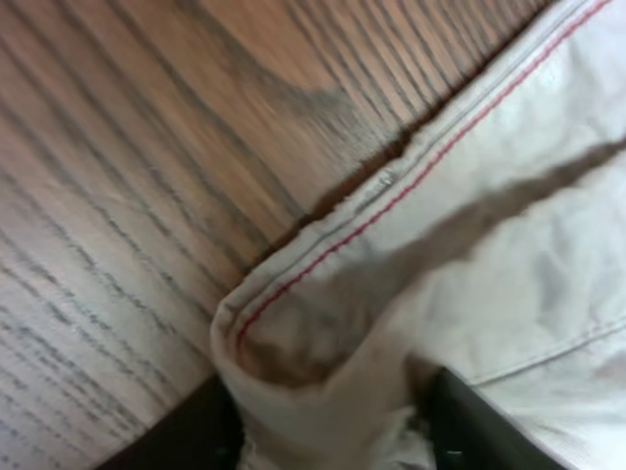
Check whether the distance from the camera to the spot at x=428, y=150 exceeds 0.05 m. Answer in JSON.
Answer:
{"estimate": true}
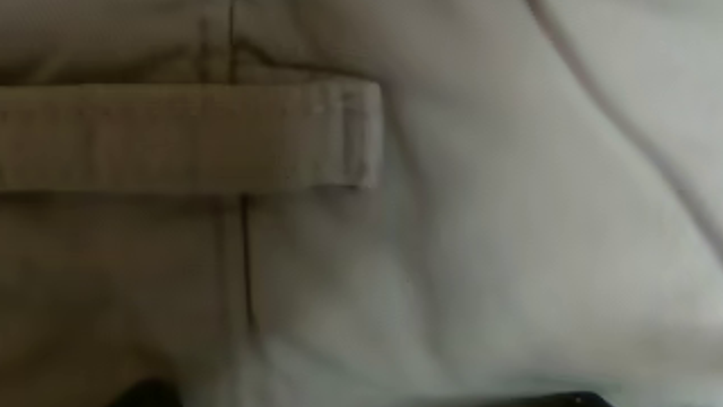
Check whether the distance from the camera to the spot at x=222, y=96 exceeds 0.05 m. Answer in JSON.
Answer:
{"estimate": true}
